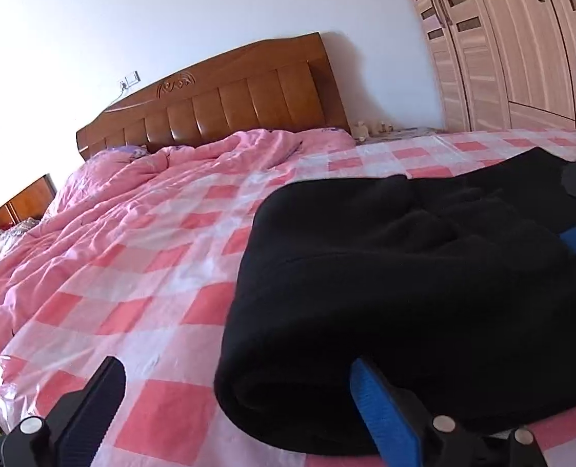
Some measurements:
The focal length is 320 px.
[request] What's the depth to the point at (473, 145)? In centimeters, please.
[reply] Roughly 47.0 centimeters
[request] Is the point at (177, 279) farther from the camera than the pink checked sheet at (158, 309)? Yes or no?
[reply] Yes
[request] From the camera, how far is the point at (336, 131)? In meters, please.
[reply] Roughly 1.483 meters
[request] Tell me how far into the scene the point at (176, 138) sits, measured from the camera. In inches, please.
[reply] Roughly 69.6 inches
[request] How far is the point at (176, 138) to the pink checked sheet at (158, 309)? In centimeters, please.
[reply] Roughly 171.8 centimeters
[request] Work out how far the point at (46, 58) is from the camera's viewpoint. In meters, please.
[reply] Roughly 1.678 meters
